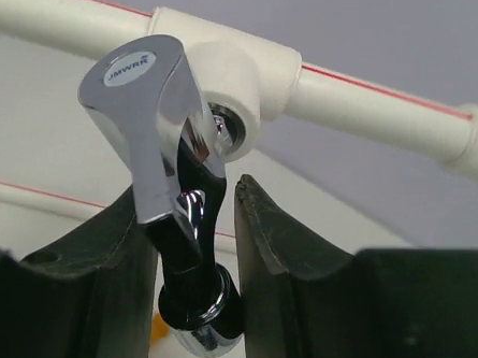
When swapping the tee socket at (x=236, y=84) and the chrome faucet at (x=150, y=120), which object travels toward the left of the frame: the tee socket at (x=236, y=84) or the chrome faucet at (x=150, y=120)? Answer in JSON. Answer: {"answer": "the tee socket"}
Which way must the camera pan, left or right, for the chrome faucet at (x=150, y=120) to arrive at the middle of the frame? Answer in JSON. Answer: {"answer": "left"}
